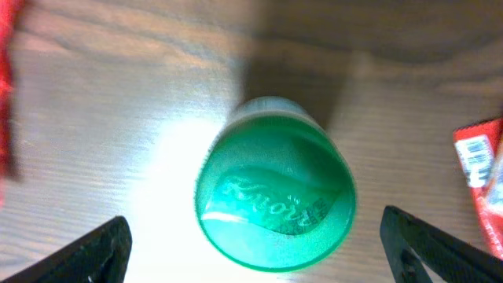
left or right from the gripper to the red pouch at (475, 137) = Right.
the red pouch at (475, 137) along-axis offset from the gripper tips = 8 centimetres.
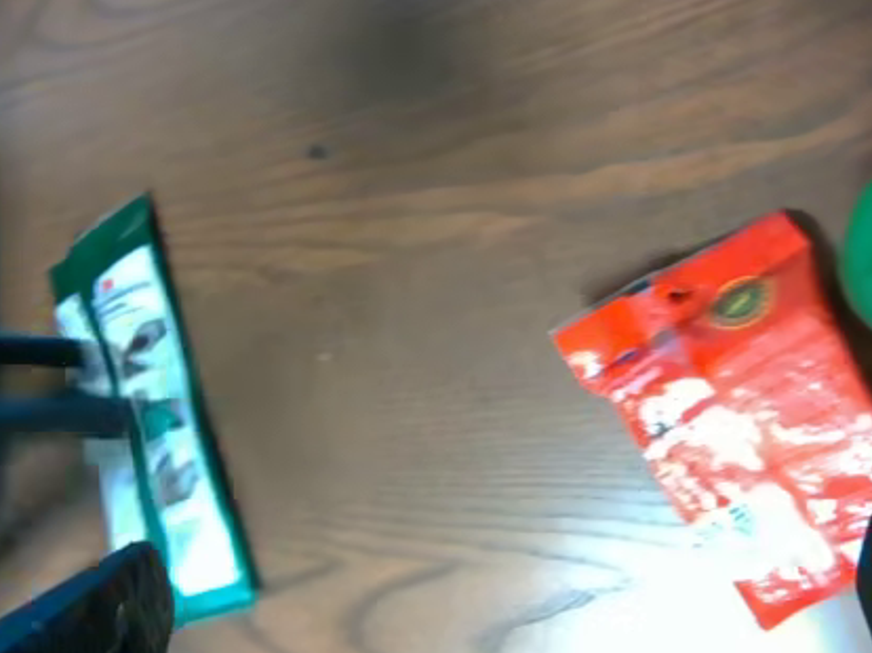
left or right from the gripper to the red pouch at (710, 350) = Right.
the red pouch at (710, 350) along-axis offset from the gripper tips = 18 centimetres.
